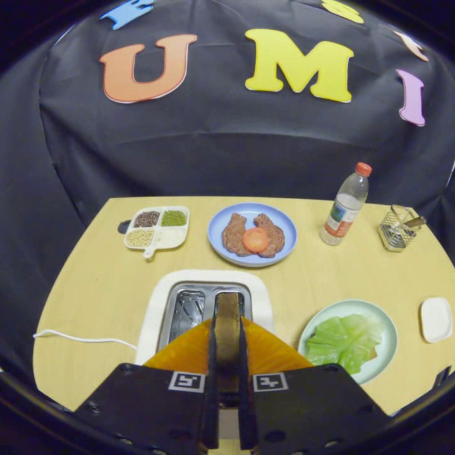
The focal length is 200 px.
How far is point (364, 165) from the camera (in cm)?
31.9
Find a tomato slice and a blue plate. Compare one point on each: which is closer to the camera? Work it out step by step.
Tomato slice: pixel (254, 237), depth: about 44.1 cm
Blue plate: pixel (249, 209), depth: about 53.1 cm
Depths: 44.1 < 53.1
Closer: tomato slice
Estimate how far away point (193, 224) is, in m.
0.514
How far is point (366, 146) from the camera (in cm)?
57.2
